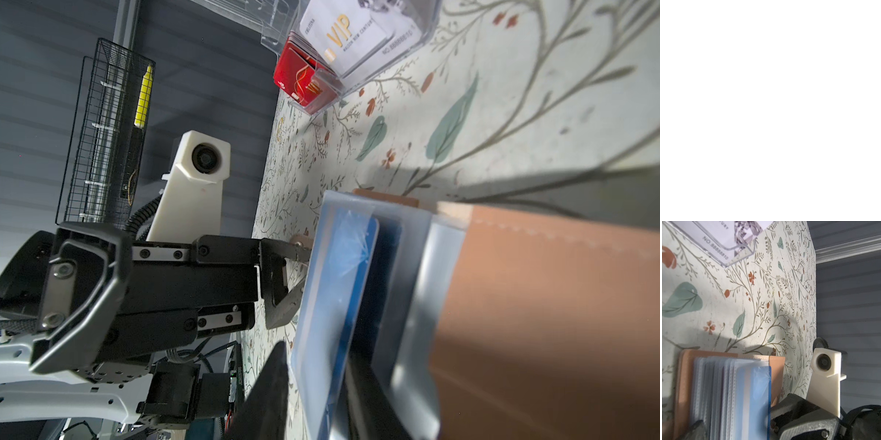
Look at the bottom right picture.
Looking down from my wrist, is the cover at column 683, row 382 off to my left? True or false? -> True
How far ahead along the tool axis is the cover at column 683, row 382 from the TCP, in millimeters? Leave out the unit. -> 14
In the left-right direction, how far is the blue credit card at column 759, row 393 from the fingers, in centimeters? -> left 1.6
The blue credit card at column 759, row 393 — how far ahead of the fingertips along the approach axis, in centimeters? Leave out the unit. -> 3.6
